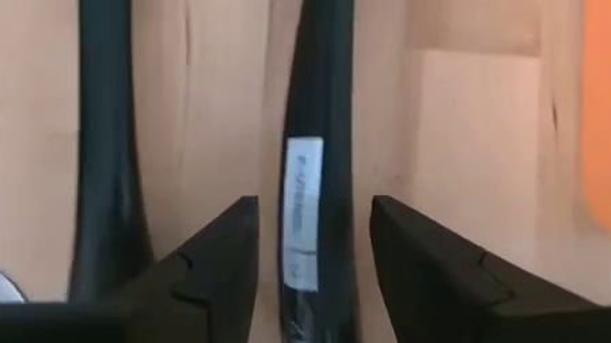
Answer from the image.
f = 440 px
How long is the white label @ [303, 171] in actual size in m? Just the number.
0.038
